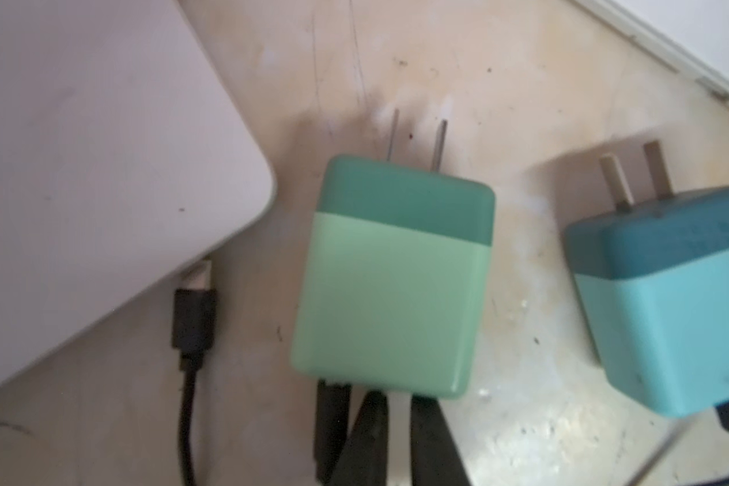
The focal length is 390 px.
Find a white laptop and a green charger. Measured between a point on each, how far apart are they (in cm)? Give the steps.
White laptop: at (50, 157), depth ≈ 9.3 cm
Green charger: at (392, 301), depth ≈ 8.3 cm
Gap in the image plane ≈ 8.7 cm
Depth gap = 9.3 - 8.3 = 1.0 cm
Distance = √(gap in the image plane² + depth gap²) = √(8.7² + 1.0²) = 8.8 cm
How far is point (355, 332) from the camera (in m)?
0.082
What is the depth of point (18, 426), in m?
0.101
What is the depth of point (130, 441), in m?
0.103
